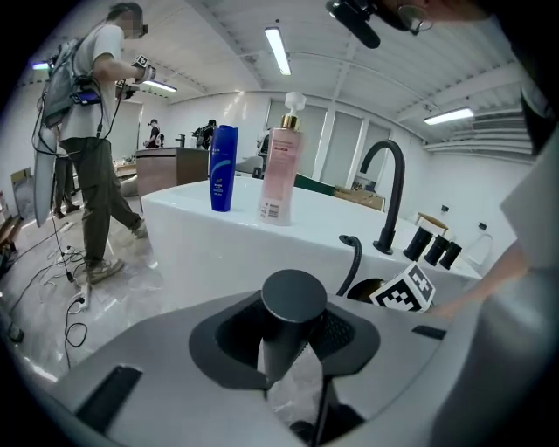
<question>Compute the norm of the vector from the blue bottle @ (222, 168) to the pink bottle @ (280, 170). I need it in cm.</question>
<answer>The distance is about 11.8 cm.</answer>
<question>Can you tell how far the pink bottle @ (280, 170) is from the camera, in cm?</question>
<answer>22.5 cm or so.</answer>
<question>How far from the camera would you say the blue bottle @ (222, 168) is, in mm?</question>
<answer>About 238 mm from the camera.</answer>
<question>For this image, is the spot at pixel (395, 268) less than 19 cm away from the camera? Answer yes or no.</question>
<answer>No</answer>
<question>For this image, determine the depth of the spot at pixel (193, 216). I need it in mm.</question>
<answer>I'd estimate 262 mm.</answer>
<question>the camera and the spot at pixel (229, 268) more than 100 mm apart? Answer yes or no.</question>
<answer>Yes</answer>
